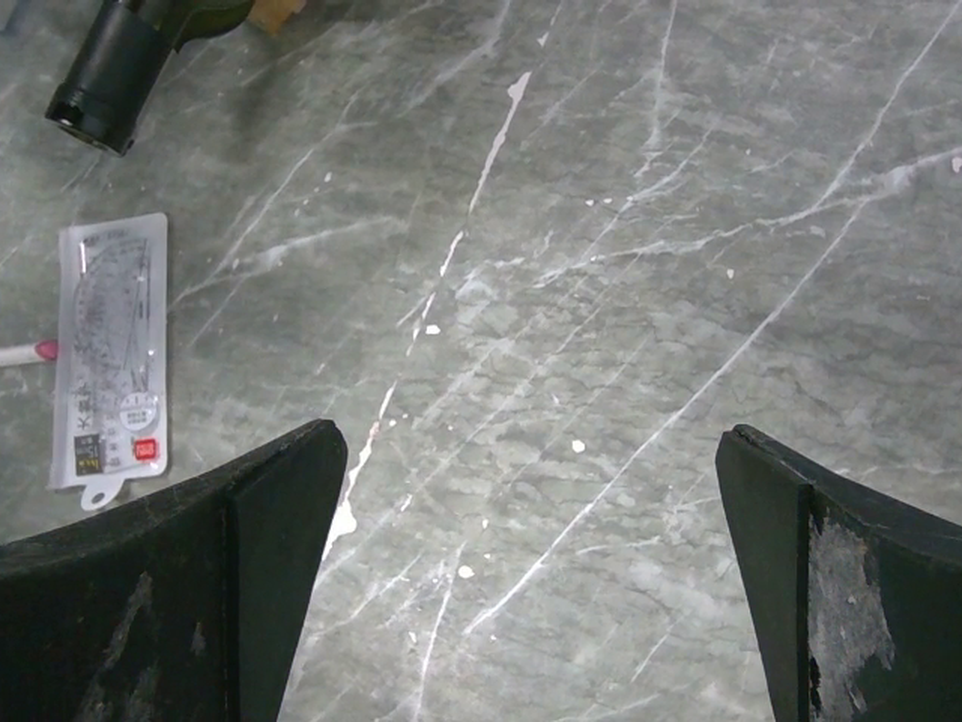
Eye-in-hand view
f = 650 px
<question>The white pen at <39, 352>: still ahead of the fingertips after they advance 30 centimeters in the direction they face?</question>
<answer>no</answer>
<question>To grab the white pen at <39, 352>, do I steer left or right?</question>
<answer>left</answer>
